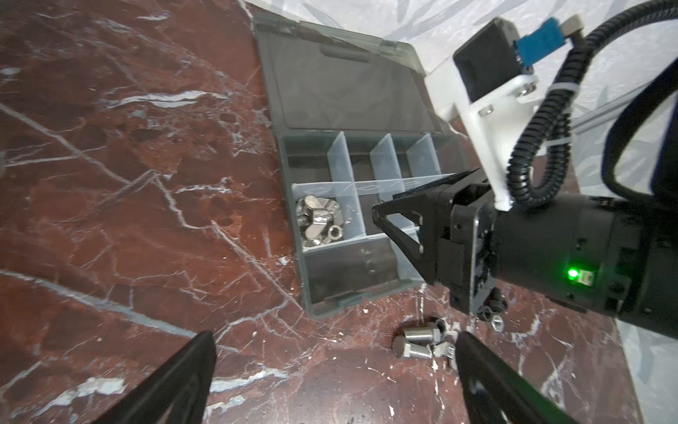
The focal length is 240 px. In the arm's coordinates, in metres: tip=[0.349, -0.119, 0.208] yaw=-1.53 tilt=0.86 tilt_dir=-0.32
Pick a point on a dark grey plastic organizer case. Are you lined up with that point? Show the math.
Dark grey plastic organizer case: at (366, 143)
Spot straight below the gripper: (268, 314)
Gap right in the picture ≈ 0.115 m
Gap up in the picture ≈ 0.214 m
Picture right, in the arm's axes = (cos(yaw), sin(yaw)) = (cos(-1.53), sin(-1.53)) = (0.041, -0.999)
Picture up, in the arm's axes = (-sin(yaw), cos(yaw)) = (0.999, 0.041)
Move = gap right × picture right + gap up × picture up = 0.115 × (0.041, -0.999) + 0.214 × (0.999, 0.041) = (0.219, -0.106) m
Target = tip + move = (0.349, -0.119) + (0.219, -0.106) = (0.568, -0.225) m
Distance to move = √(0.219² + (-0.106)²) = 0.243 m
Lined up (within 0.02 m)? 0.243 ≥ 0.02, so no
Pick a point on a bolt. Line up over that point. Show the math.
Bolt: at (406, 349)
Spot straight below the gripper: (268, 314)
Gap right in the picture ≈ 0.165 m
Gap up in the picture ≈ -0.041 m
Picture right, in the arm's axes = (cos(yaw), sin(yaw)) = (cos(-1.53), sin(-1.53)) = (0.041, -0.999)
Picture up, in the arm's axes = (-sin(yaw), cos(yaw)) = (0.999, 0.041)
Move = gap right × picture right + gap up × picture up = 0.165 × (0.041, -0.999) + (-0.041) × (0.999, 0.041) = (-0.034, -0.167) m
Target = tip + move = (0.349, -0.119) + (-0.034, -0.167) = (0.315, -0.286) m
Distance to move = √((-0.034)² + (-0.167)²) = 0.170 m
Lined up before the move (within 0.02 m)? 0.170 ≥ 0.02, so no
